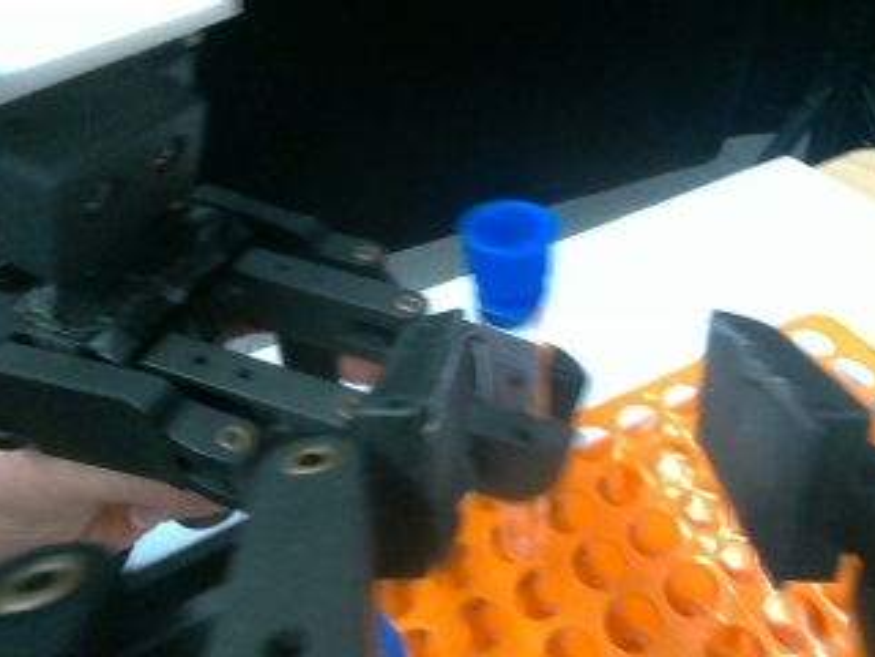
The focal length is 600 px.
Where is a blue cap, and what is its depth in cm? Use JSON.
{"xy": [509, 228], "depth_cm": 10.6}
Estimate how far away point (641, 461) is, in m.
0.23
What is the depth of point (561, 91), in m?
1.19
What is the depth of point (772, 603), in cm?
18.7
